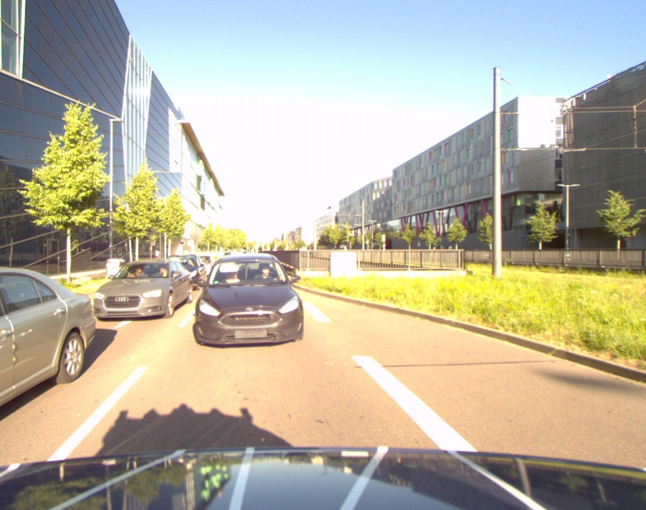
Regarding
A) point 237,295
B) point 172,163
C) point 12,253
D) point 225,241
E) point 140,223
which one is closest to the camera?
point 237,295

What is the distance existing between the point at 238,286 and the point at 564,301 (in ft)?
25.8

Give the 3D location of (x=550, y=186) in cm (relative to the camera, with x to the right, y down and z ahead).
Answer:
(3772, -1174, 7600)

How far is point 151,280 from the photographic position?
9255 millimetres

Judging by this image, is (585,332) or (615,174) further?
(615,174)

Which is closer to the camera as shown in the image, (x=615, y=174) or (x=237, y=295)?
(x=237, y=295)

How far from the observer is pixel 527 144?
75263 mm

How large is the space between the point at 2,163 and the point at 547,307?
21562 millimetres

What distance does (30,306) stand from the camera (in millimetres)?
3851

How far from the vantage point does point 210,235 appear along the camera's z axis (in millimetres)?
66106

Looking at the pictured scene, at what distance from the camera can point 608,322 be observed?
8485 millimetres

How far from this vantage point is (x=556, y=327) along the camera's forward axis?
770cm

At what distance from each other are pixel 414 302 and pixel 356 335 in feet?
12.0

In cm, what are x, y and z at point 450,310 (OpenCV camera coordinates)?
(263, 121, 923)

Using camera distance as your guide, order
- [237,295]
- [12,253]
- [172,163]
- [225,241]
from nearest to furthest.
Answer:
[237,295]
[12,253]
[172,163]
[225,241]

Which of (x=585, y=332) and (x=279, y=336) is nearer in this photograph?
(x=279, y=336)

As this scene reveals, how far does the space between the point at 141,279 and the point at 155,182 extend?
16646 mm

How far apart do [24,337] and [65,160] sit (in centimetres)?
1277

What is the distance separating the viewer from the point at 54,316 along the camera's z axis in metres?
4.10

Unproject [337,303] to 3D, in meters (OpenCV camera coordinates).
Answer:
(0.29, 1.45, 11.97)

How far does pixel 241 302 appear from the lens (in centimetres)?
624

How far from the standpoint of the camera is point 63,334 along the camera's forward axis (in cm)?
414

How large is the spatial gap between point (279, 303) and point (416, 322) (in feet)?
12.3
